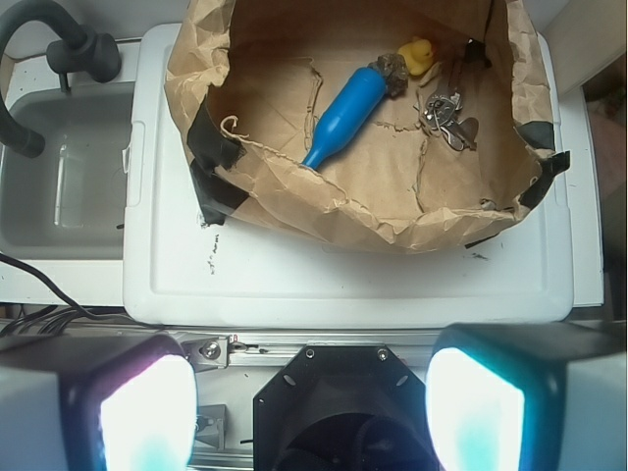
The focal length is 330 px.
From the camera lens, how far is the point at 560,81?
28.3 cm

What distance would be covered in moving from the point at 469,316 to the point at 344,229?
172 mm

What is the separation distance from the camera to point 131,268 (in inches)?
11.42

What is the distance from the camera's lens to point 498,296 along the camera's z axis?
276 mm

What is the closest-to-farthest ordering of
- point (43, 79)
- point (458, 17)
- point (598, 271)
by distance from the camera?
point (458, 17)
point (598, 271)
point (43, 79)

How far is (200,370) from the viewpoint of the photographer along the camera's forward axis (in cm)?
28.1

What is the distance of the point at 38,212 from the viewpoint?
14.01 inches

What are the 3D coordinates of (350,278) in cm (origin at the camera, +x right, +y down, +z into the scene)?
(4.6, 3.3, 28.3)

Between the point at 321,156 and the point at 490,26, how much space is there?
157 mm

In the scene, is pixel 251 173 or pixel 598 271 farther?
pixel 598 271

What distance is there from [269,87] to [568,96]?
0.295 m

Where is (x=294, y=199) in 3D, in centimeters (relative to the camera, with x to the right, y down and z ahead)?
(-0.2, -2.2, 17.4)

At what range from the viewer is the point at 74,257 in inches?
11.84

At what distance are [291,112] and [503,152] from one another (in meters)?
0.190

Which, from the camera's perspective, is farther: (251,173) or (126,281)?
(126,281)

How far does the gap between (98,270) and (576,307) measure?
1.463 ft

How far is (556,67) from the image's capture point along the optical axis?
283mm

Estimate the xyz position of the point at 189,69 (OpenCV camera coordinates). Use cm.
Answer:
(-6.9, -10.9, 20.1)

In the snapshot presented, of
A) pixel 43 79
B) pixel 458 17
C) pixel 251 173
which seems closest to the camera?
pixel 251 173

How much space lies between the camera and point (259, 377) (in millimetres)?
280

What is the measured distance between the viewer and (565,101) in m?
0.294

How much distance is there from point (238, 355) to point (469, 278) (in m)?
0.213

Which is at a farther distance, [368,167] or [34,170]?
[34,170]
